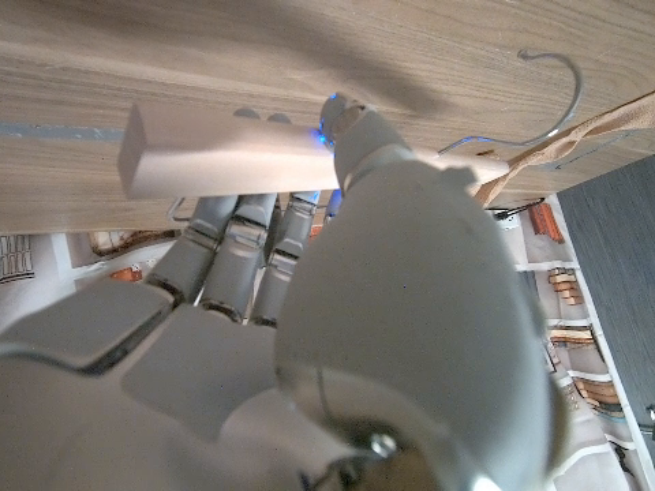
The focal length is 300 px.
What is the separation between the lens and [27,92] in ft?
0.676

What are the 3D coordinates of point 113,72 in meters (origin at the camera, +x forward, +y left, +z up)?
(0.211, 0.158, 0.118)

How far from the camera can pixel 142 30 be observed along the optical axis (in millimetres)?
190

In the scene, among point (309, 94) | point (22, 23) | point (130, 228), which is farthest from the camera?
point (130, 228)

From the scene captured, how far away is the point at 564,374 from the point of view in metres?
0.900

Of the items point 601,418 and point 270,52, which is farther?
point 601,418

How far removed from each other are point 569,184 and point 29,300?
1.102 m

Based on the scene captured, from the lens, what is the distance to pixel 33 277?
409mm

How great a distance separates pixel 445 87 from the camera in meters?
0.326

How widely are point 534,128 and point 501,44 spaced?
214 mm

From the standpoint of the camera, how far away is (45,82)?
0.667ft

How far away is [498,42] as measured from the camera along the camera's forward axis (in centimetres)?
28.7

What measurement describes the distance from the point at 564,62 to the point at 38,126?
485mm

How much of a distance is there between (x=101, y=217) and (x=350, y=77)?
0.386 meters

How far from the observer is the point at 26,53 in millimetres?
182

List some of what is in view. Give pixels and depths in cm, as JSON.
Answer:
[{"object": "metal hook", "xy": [579, 87], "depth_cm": 37.1}]

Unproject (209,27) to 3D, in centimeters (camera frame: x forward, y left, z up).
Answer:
(20.1, 8.1, 13.6)

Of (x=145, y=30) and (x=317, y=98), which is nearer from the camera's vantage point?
(x=145, y=30)
